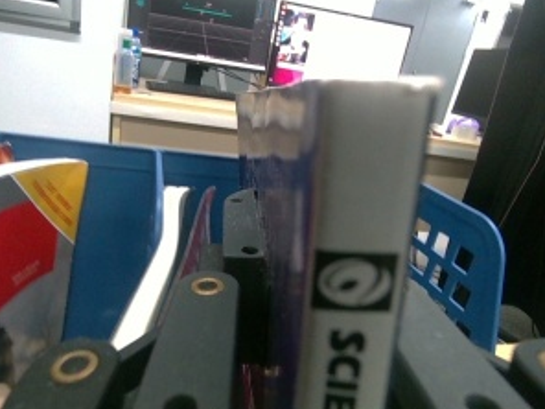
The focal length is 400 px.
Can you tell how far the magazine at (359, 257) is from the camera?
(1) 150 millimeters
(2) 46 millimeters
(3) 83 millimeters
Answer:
2
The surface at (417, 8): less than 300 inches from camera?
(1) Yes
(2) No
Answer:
1
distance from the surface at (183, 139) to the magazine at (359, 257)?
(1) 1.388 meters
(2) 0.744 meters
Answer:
1
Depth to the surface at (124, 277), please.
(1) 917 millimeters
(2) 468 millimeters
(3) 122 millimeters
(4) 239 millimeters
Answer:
4
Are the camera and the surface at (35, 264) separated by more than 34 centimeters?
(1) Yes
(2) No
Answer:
2
